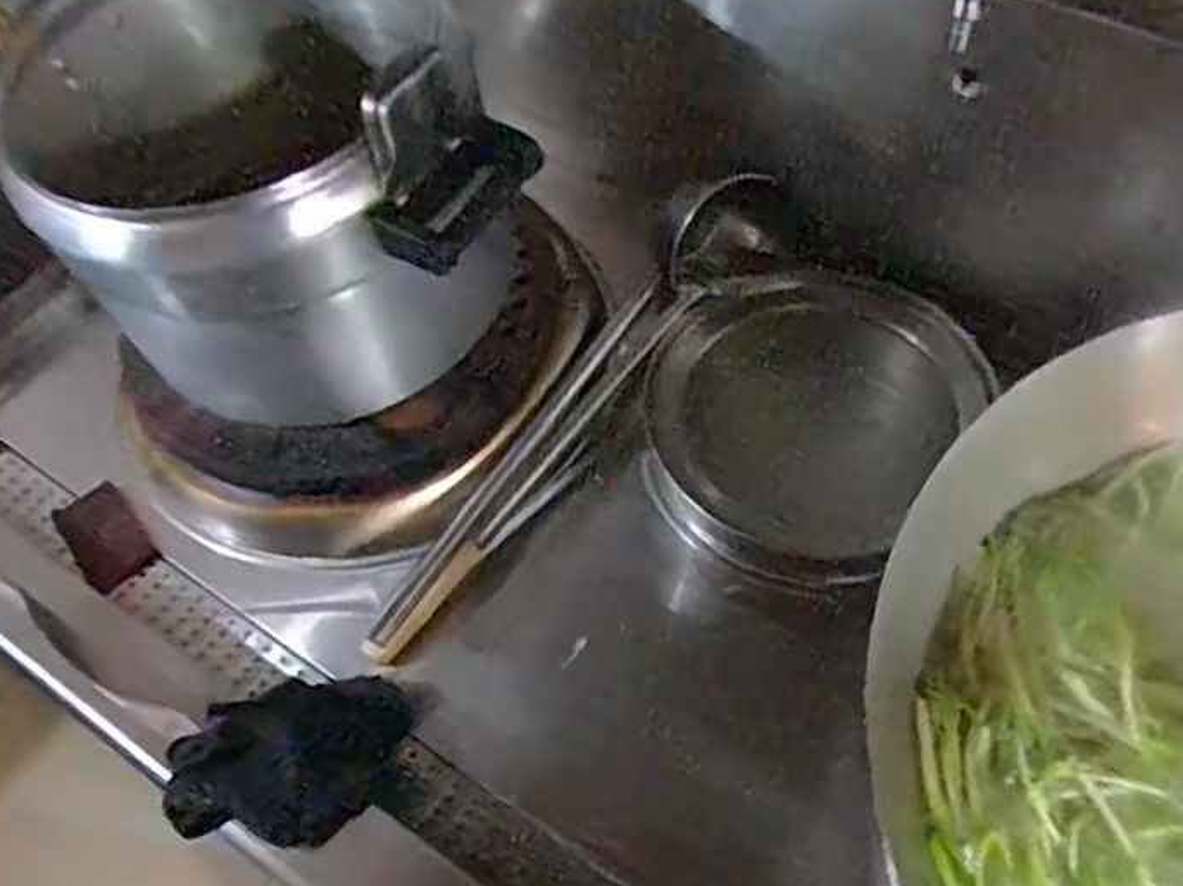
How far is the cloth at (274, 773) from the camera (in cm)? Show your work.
Opposite edges: (165, 761), (395, 761)
Real size: about 17.3 cm
Apparent size = 395 - 165 = 230 px
Focal length: about 960 px
Depth = focal length * real size / apparent size = 960 * 17.3 / 230 = 72.2 cm
